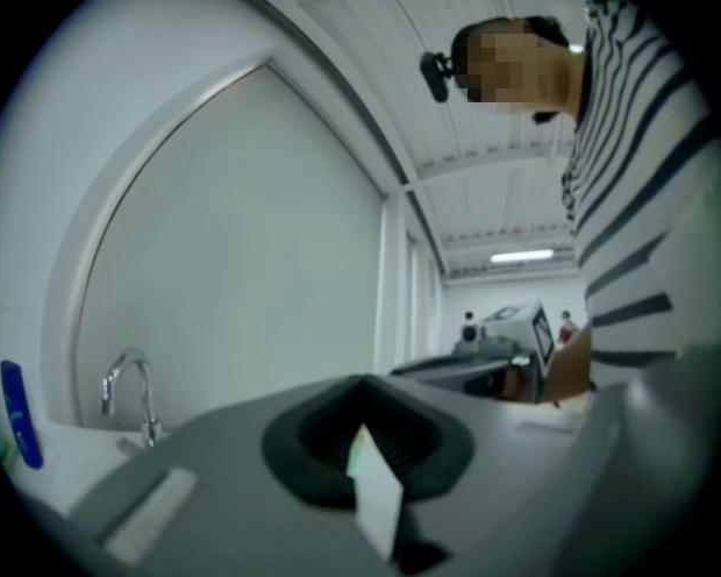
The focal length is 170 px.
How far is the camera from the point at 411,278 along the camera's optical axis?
230.7cm

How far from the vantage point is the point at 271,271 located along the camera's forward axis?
0.657 metres

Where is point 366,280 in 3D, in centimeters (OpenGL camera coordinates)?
(4.8, 5.7, -130.6)

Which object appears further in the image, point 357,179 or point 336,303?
point 357,179

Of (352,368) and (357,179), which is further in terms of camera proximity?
(357,179)

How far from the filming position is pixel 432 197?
2045mm

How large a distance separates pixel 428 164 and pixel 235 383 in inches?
91.84

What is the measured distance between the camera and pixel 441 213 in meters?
2.307

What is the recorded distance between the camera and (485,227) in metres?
2.429

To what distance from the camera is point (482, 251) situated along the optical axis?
308.3 centimetres

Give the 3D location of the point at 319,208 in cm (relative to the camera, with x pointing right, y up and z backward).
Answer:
(-23.0, 44.7, -91.9)

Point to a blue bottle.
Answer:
(20, 414)

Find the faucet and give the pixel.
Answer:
(148, 394)

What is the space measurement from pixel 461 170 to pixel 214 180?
194.9 centimetres

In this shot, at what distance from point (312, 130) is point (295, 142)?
234mm

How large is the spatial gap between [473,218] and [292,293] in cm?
276.0

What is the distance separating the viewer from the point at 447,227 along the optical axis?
8.537 feet

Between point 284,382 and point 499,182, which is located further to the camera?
point 499,182

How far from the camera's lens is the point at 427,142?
4.454ft
